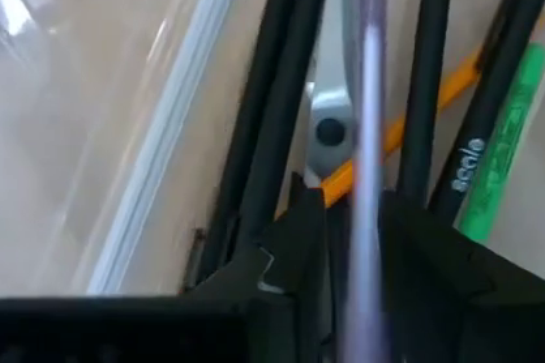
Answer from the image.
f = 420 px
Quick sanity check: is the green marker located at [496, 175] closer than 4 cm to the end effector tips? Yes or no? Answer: No
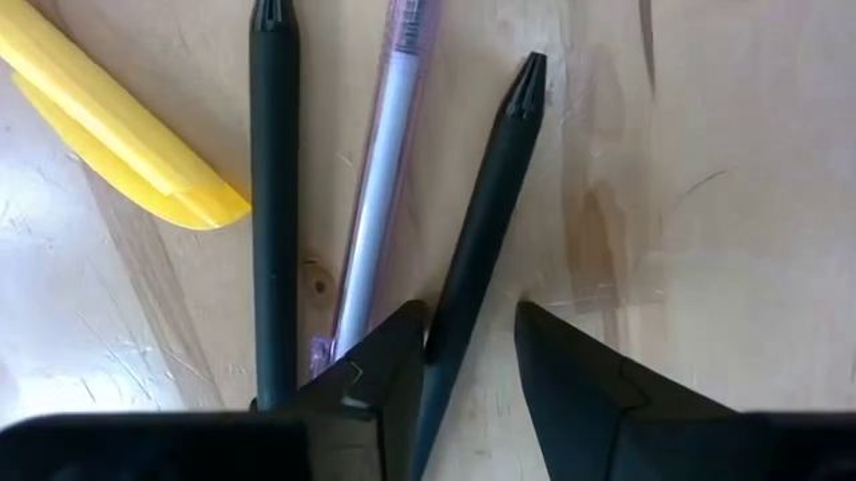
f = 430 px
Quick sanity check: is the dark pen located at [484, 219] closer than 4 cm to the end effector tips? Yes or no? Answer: Yes
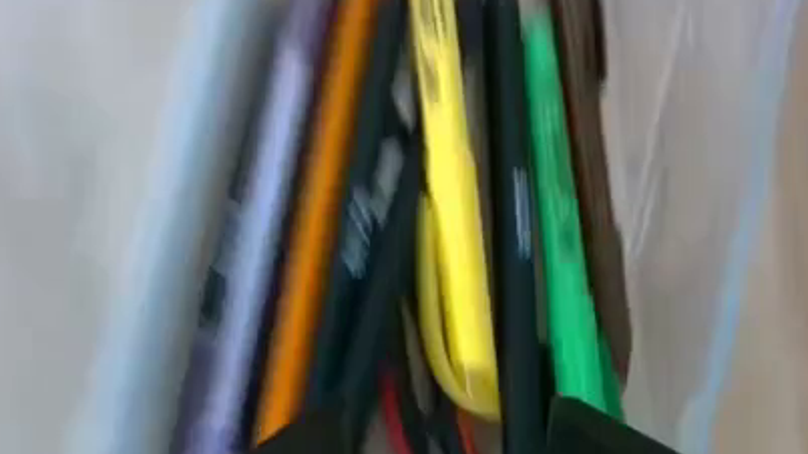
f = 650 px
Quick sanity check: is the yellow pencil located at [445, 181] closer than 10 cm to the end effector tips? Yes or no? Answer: Yes
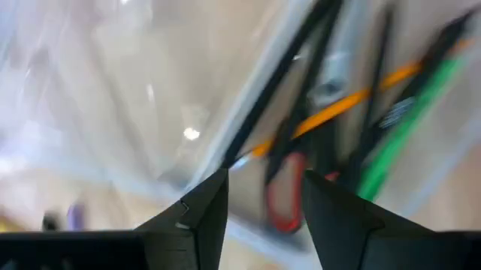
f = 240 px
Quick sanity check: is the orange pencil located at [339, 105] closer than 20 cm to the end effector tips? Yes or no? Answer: Yes
